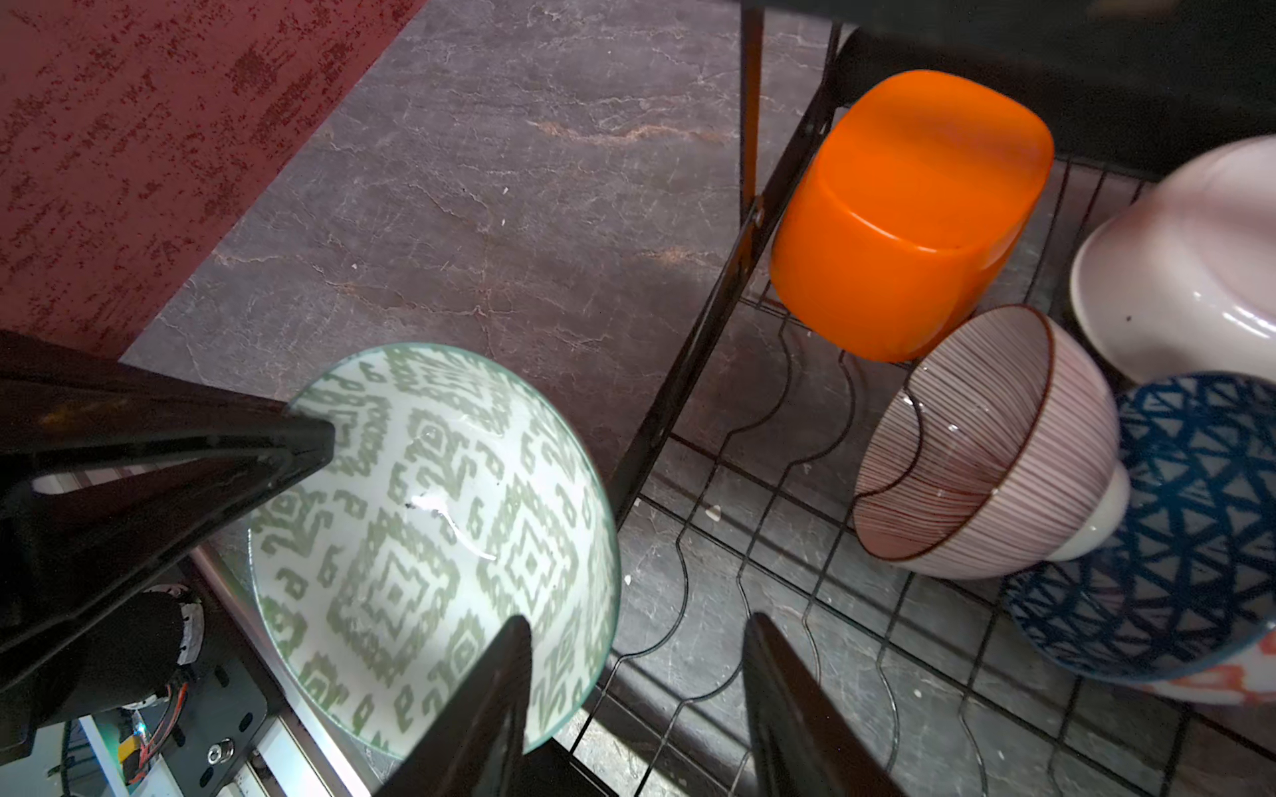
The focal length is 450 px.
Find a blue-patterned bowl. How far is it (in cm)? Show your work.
Location: (1145, 612)
Edges: (1141, 387), (1141, 685)
Apparent span = 685 - 387 = 298 px
Actual span ≈ 11.6 cm
Depth = focal length × actual span / apparent span = 450 × 11.6 / 298 = 17.5 cm
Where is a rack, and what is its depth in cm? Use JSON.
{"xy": [733, 479], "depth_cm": 26.8}
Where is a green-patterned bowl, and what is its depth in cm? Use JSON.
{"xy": [449, 529], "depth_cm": 17.5}
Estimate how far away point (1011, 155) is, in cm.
18.3
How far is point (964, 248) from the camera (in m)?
0.179
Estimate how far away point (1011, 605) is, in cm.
20.0
